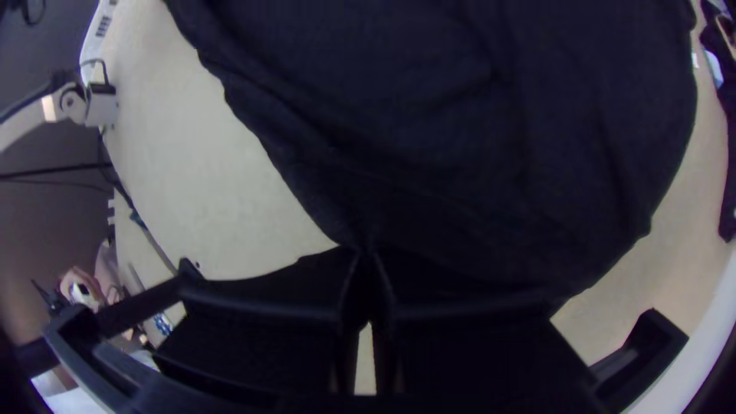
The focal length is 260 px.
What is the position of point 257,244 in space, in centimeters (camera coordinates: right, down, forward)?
(-9.3, 5.7, 20.0)

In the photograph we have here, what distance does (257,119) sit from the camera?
16.1 centimetres

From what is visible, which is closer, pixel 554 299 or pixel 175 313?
pixel 554 299

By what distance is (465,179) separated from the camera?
0.146 metres

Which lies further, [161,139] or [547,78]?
[161,139]

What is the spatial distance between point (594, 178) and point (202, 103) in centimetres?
31.7

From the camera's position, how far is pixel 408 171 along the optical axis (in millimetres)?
151

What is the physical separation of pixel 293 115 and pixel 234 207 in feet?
0.344

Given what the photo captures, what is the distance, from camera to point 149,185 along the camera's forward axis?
24.5 centimetres

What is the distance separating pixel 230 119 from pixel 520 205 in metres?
0.223

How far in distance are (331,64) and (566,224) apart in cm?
18.3

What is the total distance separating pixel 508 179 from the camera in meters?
0.141

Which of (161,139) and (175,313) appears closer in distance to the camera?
(161,139)

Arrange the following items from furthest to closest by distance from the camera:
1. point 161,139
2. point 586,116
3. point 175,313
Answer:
point 175,313, point 161,139, point 586,116

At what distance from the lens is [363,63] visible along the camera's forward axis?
0.155 metres

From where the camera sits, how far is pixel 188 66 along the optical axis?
0.206 metres

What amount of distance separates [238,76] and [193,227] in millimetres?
162

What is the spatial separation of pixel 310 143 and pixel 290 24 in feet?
0.314

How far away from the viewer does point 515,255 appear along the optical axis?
0.142 metres

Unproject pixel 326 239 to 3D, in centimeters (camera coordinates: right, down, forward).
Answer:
(-3.0, 4.5, 18.1)

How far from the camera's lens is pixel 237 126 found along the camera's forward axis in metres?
0.192

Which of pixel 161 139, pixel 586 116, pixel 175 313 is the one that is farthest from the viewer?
pixel 175 313

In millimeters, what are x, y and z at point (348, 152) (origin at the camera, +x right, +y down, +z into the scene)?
(-11, -13, 148)
